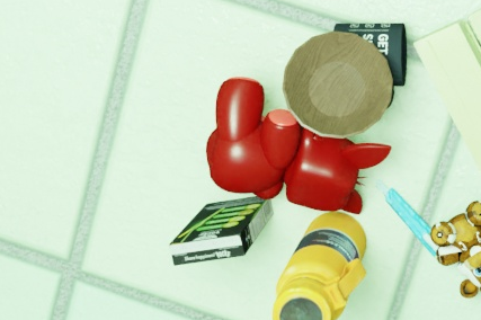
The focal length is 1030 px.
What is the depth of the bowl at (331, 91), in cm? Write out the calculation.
Edges: (282, 84), (393, 84)
True size parallel to the image plane ≈ 11.9 cm
Apparent size = 393 - 282 = 111 px
Depth = focal length · true size / apparent size = 1030 · 11.9 / 111 = 110.4 cm
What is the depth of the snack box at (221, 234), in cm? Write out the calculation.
Edges: (175, 235), (267, 222)
True size parallel to the image plane ≈ 10.6 cm
Apparent size = √((267 - 175)² + (235 - 222)²) = 93 px
Depth = focal length · true size / apparent size = 1030 · 10.6 / 93 = 117.4 cm
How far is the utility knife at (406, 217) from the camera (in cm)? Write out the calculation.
Edges: (377, 182), (437, 253)
True size parallel to the image plane ≈ 11.1 cm
Apparent size = √((437 - 377)² + (253 - 182)²) = 93 px
Depth = focal length · true size / apparent size = 1030 · 11.1 / 93 = 122.9 cm
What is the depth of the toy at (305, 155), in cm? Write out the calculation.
Edges: (210, 133), (362, 207)
True size parallel to the image plane ≈ 19.1 cm
Apparent size = √((362 - 210)² + (207 - 133)²) = 169 px
Depth = focal length · true size / apparent size = 1030 · 19.1 / 169 = 116.4 cm
